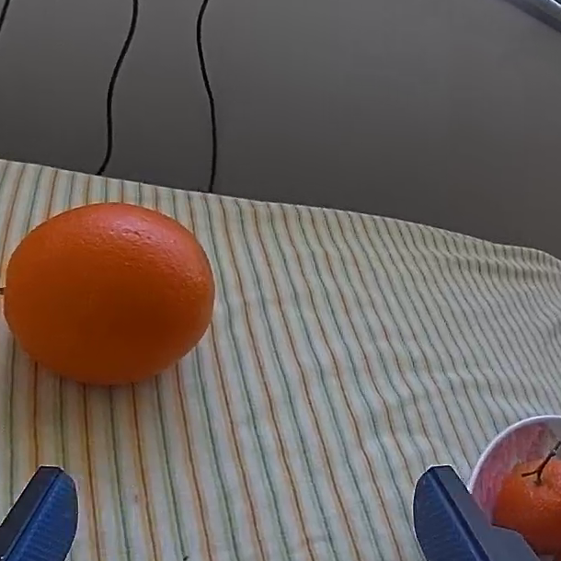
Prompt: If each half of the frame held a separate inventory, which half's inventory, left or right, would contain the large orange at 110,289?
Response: left

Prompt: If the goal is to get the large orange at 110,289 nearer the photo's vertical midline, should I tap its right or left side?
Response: left

